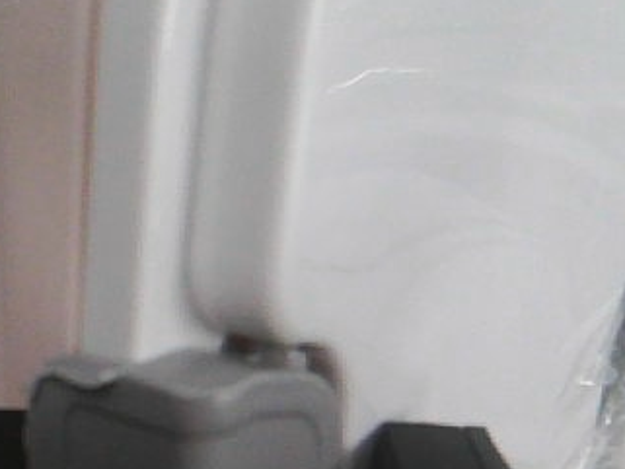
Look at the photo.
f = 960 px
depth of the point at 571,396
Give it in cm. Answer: 17.7
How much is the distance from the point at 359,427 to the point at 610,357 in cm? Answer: 8.3
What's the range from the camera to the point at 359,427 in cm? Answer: 11.7
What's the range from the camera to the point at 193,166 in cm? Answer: 10.2
